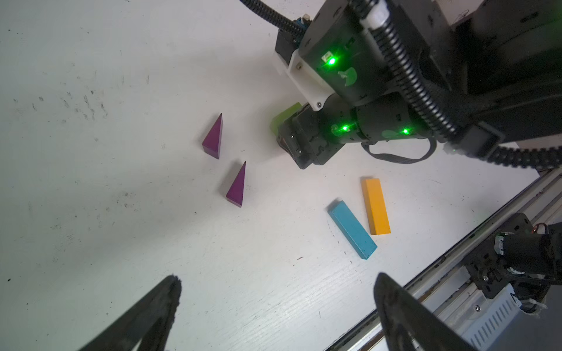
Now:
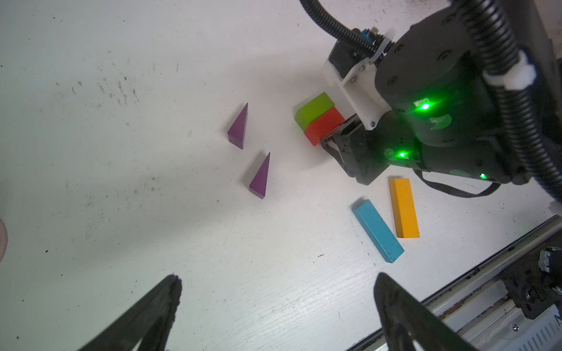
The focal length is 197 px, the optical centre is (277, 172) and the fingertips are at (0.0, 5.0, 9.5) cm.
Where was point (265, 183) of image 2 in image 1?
[242, 191]
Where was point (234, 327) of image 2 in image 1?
[216, 338]
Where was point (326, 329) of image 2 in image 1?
[307, 330]
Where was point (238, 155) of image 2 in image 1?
[214, 165]
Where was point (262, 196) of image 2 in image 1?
[240, 205]
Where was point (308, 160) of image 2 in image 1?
[284, 166]
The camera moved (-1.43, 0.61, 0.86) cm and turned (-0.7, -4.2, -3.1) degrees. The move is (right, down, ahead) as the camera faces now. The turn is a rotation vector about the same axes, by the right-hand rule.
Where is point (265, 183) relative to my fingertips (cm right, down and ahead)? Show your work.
Match in image 1: (242, 191)
Lens distortion: small
With the camera's turn undone = (242, 191) rotated by (0.7, 4.2, 3.1) degrees = (256, 187)
Parallax in x = 256 - 265 = -9 px, too small to triangulate
Depth ~ 28.0 cm
Right of the camera ~ -1.7 cm
Down from the camera ~ 1.4 cm
Offset = (right, down, depth) - fingertips = (-1.7, 1.4, 28.0) - (0.0, 5.0, 9.5) = (-1.7, -3.6, 18.5) cm
Between the fingers? no
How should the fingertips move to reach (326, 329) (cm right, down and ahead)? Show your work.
Match in image 1: (307, 330)
Lens distortion: small, but non-square pixels can throw off triangulation
Depth ~ 27.1 cm
Right of the camera ~ 6.7 cm
Down from the camera ~ 20.3 cm
Offset = (right, down, depth) - fingertips = (6.7, 20.3, 27.1) - (0.0, 5.0, 9.5) = (6.7, 15.3, 17.6) cm
Between the fingers? no
